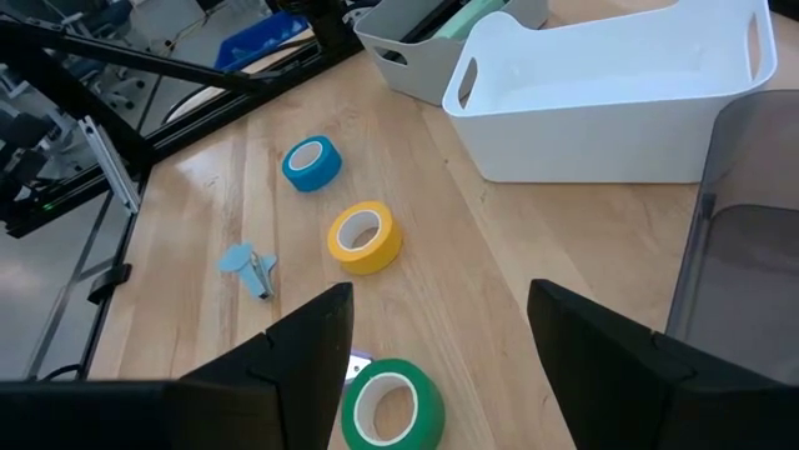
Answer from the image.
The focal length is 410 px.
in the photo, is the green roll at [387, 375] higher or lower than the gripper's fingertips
lower

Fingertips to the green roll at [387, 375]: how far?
~0.169 m

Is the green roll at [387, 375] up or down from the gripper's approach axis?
down

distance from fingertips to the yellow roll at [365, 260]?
~0.224 m

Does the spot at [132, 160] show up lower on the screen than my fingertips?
no

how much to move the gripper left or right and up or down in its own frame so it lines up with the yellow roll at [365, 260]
left: 0.041 m; down: 0.085 m

